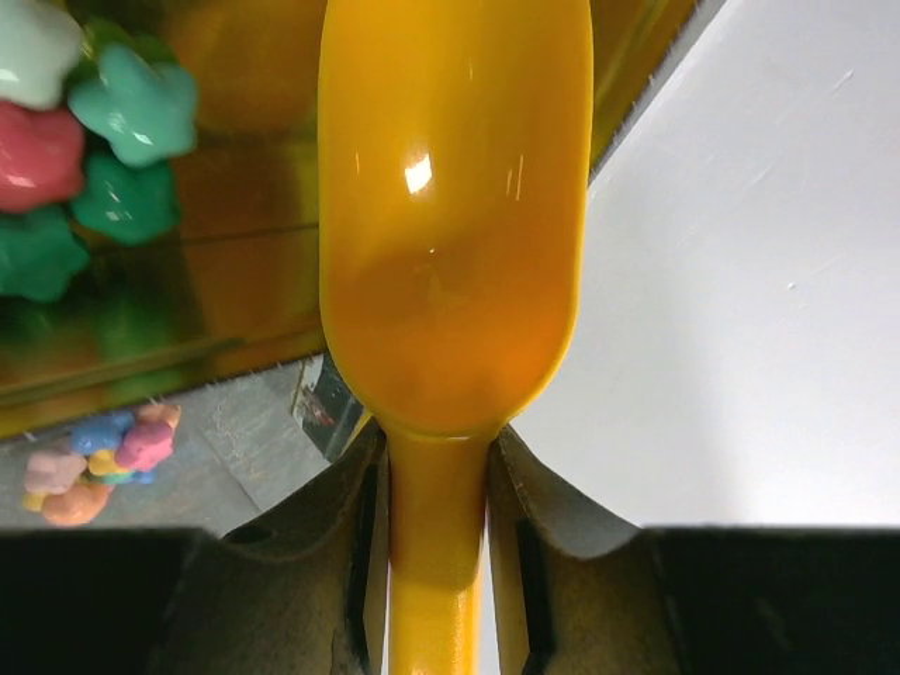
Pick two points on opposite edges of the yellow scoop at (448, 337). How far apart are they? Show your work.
True span ≈ 5.2 cm
Endpoints: (328, 337), (568, 337)
Apparent span = 568 − 328 = 240 px
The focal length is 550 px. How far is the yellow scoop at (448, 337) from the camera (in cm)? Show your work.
Distance = focal length × true span / apparent span = 550 × 5.2 / 240 = 11.9 cm
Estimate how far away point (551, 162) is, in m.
0.113
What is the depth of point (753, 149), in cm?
45.3
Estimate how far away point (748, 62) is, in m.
0.427
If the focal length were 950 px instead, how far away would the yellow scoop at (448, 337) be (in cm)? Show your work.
Distance = focal length × true span / apparent span = 950 × 5.2 / 240 = 20.6 cm
